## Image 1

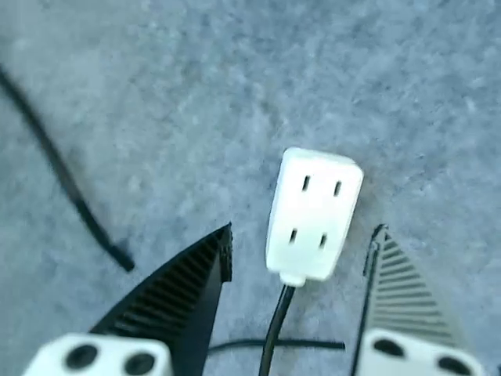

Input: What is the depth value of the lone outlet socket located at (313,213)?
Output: 0.130 metres
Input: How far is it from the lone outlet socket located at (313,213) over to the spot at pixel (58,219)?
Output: 0.117 metres
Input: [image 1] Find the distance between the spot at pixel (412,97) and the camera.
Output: 0.138 metres
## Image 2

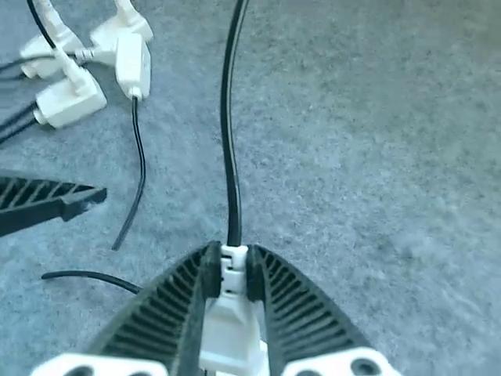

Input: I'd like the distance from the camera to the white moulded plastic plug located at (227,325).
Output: 0.123 metres
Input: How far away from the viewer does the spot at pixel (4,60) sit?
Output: 0.331 metres
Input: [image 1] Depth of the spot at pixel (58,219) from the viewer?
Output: 0.165 metres
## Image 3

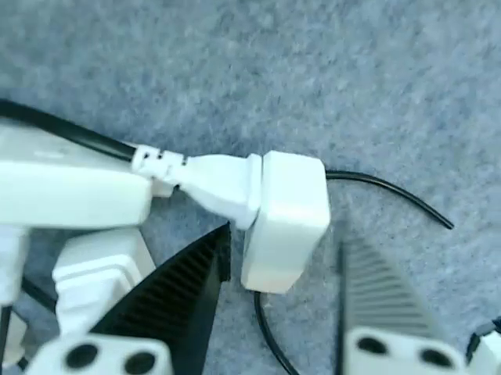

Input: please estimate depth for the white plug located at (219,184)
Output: 0.109 metres
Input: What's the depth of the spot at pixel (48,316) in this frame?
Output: 0.162 metres
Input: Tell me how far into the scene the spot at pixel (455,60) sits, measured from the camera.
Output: 0.127 metres
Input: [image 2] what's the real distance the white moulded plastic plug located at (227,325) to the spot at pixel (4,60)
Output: 0.352 metres
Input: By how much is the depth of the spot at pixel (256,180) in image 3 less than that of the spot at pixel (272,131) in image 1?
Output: 0.034 metres
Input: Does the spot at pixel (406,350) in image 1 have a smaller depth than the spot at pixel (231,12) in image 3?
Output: Yes
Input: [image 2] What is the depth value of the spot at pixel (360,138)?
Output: 0.265 metres
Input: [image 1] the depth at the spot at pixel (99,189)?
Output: 0.157 metres
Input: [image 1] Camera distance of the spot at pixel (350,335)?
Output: 0.190 metres
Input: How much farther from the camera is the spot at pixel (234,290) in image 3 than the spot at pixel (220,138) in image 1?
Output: 0.024 metres
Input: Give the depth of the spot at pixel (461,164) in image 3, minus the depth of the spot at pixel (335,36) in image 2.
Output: -0.160 metres
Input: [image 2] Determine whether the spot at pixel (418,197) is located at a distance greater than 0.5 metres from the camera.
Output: No
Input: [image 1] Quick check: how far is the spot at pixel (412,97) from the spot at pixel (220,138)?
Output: 0.077 metres
